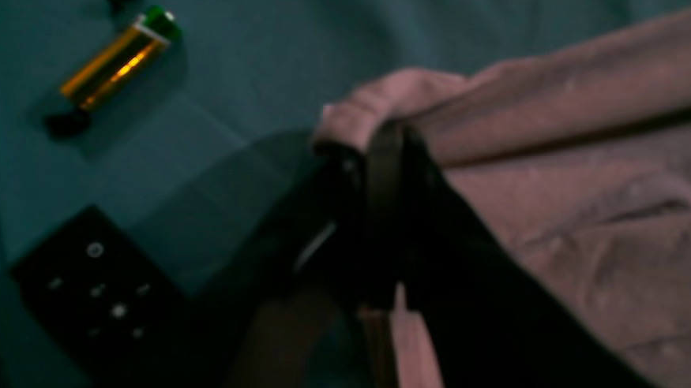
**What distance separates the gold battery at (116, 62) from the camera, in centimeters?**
17.0

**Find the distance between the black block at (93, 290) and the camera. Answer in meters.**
0.170

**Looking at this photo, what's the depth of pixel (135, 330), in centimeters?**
17.1

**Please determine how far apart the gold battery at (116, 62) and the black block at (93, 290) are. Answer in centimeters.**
8.7

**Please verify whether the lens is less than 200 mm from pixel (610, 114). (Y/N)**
Y

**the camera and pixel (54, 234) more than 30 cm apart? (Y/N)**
N

